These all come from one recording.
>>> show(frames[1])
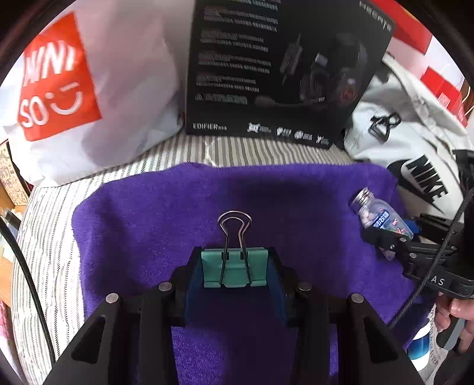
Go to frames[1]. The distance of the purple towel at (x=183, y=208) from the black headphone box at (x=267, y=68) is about 0.15 metres.
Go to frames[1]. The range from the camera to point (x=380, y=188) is 0.19 metres.
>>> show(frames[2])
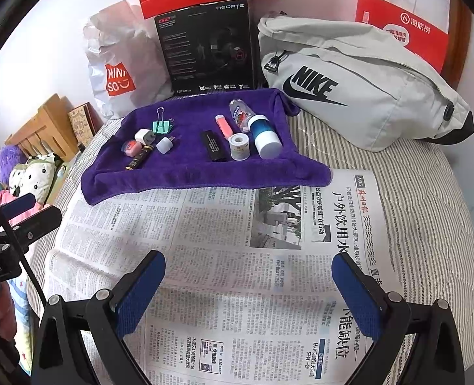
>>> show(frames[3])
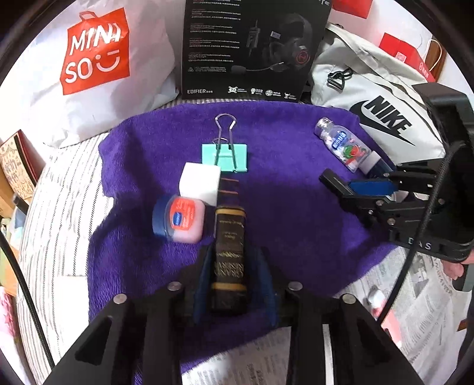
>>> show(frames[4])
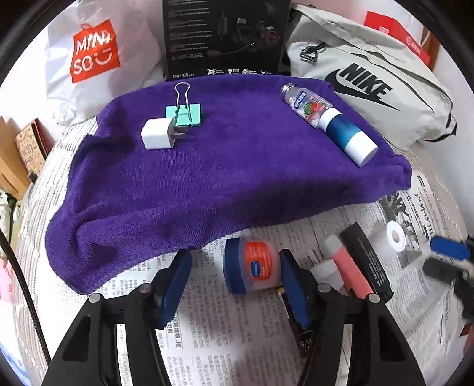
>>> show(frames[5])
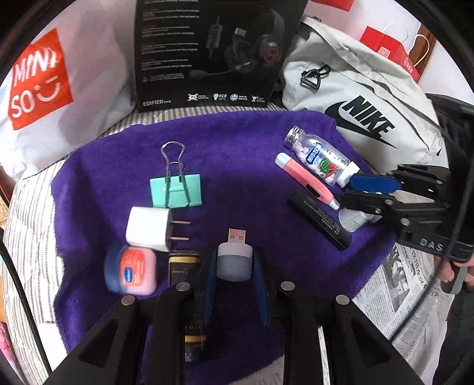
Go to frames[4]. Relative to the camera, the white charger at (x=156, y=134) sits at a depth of 0.15 metres.
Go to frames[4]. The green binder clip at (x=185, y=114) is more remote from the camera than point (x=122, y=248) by 0.08 metres.
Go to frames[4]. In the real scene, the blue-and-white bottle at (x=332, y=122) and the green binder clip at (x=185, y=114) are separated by 0.17 metres, point to point.
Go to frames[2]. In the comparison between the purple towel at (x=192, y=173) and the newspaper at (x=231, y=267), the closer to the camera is the newspaper.
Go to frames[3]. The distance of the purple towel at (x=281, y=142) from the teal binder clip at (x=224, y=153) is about 0.08 metres.
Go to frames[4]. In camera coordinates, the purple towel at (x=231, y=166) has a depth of 0.16 metres.
